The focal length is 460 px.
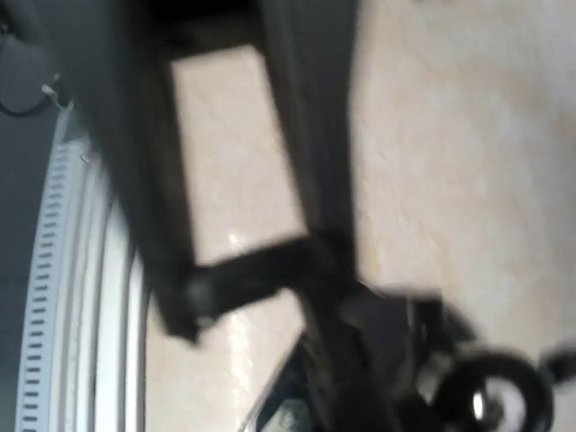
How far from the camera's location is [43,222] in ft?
1.401

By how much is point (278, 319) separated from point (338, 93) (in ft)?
0.927

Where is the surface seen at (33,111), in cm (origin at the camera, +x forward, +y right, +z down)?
(50.2, -29.9, -12.6)

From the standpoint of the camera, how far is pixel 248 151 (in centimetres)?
39.4

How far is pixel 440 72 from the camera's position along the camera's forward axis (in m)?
0.375

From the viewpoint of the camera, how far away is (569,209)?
301 millimetres

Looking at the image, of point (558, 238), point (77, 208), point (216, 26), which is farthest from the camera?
point (77, 208)

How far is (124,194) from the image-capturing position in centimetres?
6.6

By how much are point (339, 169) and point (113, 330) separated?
1.137ft

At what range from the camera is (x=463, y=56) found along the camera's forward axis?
0.376 m

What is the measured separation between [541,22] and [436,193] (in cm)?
20.3

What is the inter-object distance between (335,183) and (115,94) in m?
0.034

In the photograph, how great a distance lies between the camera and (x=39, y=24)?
2.37 inches

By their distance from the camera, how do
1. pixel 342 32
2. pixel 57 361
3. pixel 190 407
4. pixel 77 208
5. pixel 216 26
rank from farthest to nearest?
pixel 77 208
pixel 57 361
pixel 190 407
pixel 216 26
pixel 342 32

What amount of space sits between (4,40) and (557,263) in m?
0.740

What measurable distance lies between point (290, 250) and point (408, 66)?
14.29 inches

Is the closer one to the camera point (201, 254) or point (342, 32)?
point (342, 32)

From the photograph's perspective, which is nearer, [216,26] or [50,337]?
[216,26]

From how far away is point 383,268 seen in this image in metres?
0.323

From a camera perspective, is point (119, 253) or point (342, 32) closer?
point (342, 32)

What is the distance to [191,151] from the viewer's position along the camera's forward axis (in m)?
0.412

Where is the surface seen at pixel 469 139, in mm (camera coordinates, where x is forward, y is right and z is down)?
(344, 146, -61)

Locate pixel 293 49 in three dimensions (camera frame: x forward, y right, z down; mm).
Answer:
(61, 1, -23)
